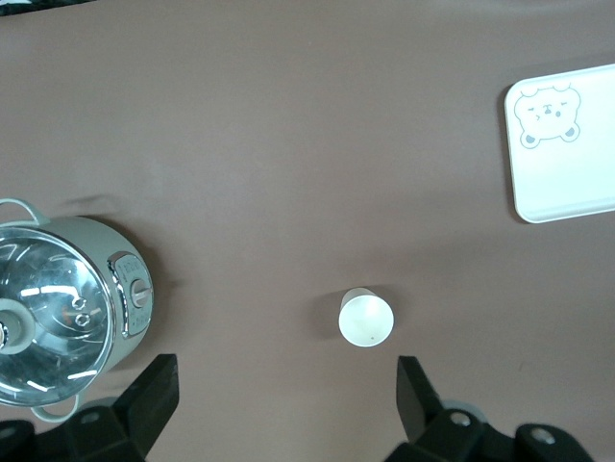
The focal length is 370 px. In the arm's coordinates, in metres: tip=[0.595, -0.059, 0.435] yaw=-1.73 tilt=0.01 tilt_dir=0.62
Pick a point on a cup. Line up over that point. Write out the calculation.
Cup: at (366, 317)
Where the gripper would land: (307, 251)
Offset right in the image ≈ 0.085 m
Offset up in the image ≈ -0.084 m
Image right, in the arm's axes = (cos(yaw), sin(yaw)) = (cos(-1.73), sin(-1.73)) = (-0.159, -0.987)
Image up, in the arm's axes = (-sin(yaw), cos(yaw)) = (0.987, -0.159)
Move = offset right × image right + offset up × image up = 0.085 × (-0.159, -0.987) + (-0.084) × (0.987, -0.159) = (-0.096, -0.071) m
New position = tip + move = (0.595, -0.059) + (-0.096, -0.071) = (0.499, -0.130) m
Distance to move = √((-0.096)² + (-0.071)²) = 0.119 m
Already lined up (within 0.02 m)? 0.119 ≥ 0.02, so no
